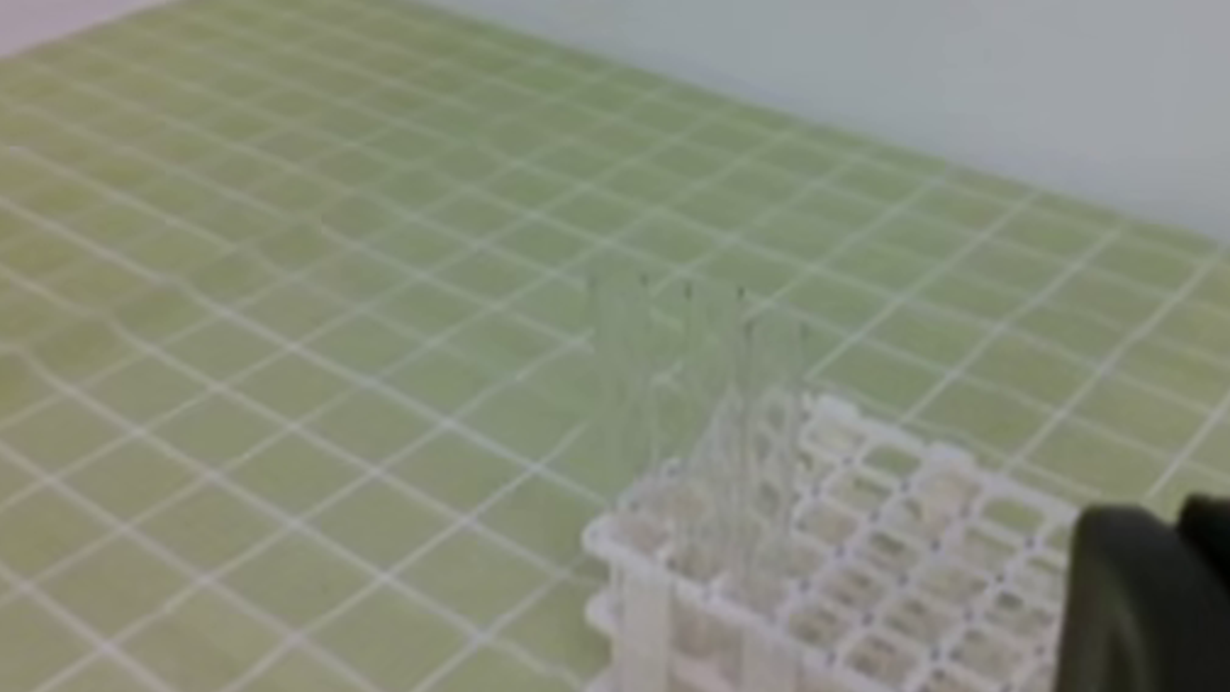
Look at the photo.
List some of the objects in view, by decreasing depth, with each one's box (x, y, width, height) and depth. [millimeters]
1. clear glass test tube: [589, 268, 69, 222]; 670 mm
2. clear glass test tube: [736, 312, 70, 295]; 620 mm

